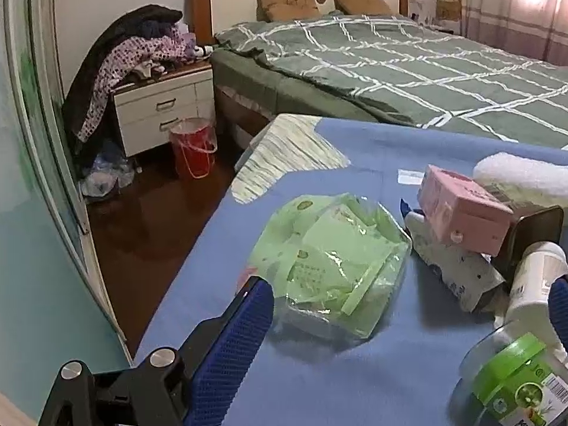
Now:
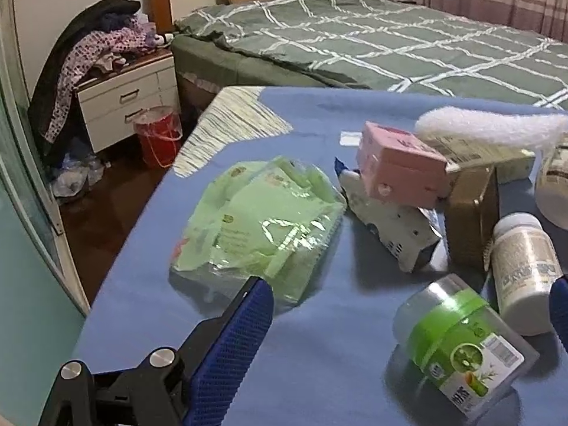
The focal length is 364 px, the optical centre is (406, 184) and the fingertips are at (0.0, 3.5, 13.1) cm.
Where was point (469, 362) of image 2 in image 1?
[531, 398]
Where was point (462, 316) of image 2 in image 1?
[526, 359]
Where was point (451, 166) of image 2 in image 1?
[516, 217]
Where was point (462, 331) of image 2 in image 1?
[526, 371]
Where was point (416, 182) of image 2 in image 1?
[484, 231]
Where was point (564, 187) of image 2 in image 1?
out of view
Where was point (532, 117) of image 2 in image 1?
out of view
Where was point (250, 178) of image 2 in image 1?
[319, 213]
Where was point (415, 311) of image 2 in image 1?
[484, 353]
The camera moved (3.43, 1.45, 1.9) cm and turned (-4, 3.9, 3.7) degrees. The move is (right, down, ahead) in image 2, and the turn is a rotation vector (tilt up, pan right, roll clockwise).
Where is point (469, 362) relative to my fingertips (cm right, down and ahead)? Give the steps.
Same point in image 1: (531, 398)
Lens distortion: too large to triangulate
Depth by eye ≈ 16.2 cm
Right of the camera ≈ 3.1 cm
Down from the camera ≈ 8.7 cm
Offset = (right, down, depth) - fingertips = (3.1, 8.7, 16.2) - (0.0, 3.5, 13.1) = (3.1, 5.2, 3.1) cm
Between the fingers? no
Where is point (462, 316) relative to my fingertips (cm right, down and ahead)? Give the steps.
Same point in image 1: (526, 359)
Lens distortion: too large to triangulate
Depth by eye ≈ 17.9 cm
Right of the camera ≈ 2.9 cm
Down from the camera ≈ 6.9 cm
Offset = (right, down, depth) - fingertips = (2.9, 6.9, 17.9) - (0.0, 3.5, 13.1) = (2.9, 3.4, 4.8) cm
Between the fingers? no
